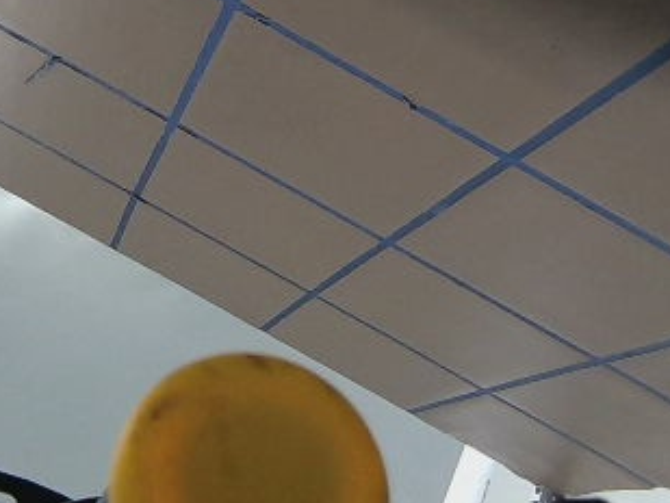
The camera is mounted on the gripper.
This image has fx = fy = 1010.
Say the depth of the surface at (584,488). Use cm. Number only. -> 145.7
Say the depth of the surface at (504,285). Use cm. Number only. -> 97.9
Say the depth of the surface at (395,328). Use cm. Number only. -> 119.9
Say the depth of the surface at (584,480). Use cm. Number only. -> 141.3
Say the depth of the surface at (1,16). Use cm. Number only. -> 90.1
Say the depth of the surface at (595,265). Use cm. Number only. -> 87.5
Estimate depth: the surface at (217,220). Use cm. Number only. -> 112.8
